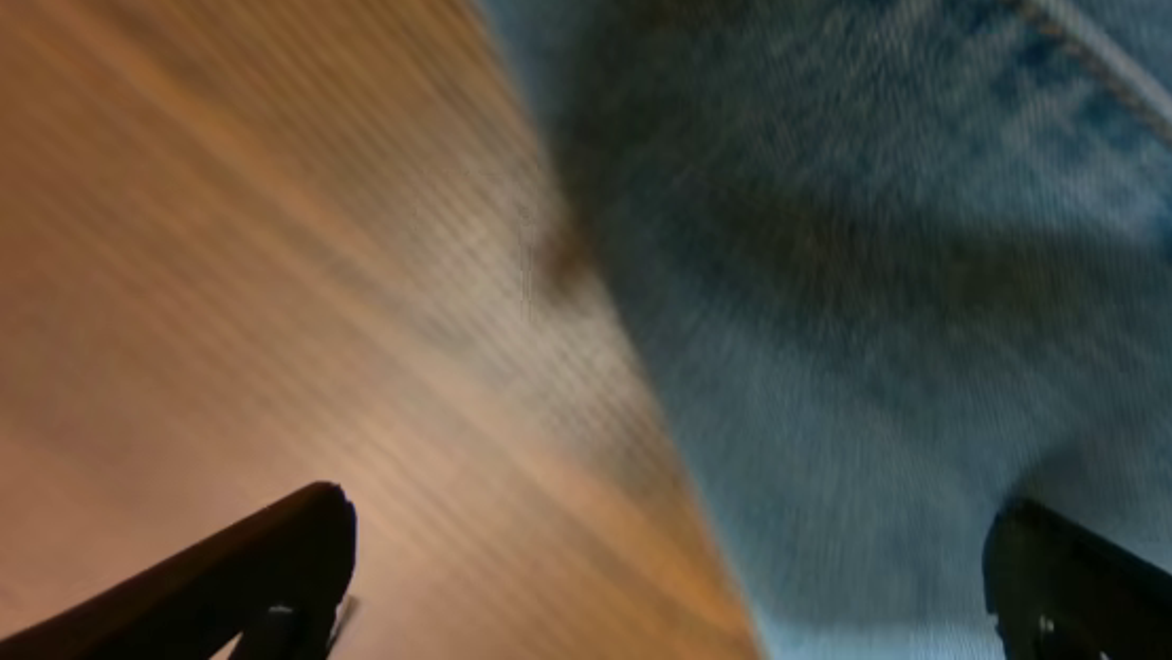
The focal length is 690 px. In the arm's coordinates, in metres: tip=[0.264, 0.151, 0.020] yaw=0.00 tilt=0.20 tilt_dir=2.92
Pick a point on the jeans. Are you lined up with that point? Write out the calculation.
Jeans: at (942, 127)
Where the gripper would land: (703, 405)
Offset right in the picture ≈ 0.033 m
Offset up in the picture ≈ 0.051 m
Picture right, in the arm's axes = (cos(yaw), sin(yaw)) = (cos(0.00), sin(0.00)) = (1.000, 0.000)
Picture up, in the arm's axes = (-sin(yaw), cos(yaw)) = (0.000, 1.000)
Move = offset right × picture right + offset up × picture up = 0.033 × (1.000, 0.000) + 0.051 × (0.000, 1.000) = (0.033, 0.051) m
Target = tip + move = (0.264, 0.151) + (0.033, 0.051) = (0.297, 0.202) m
Distance to move = √(0.033² + 0.051²) = 0.061 m
Lined up (within 0.02 m)? 0.061 ≥ 0.02, so no
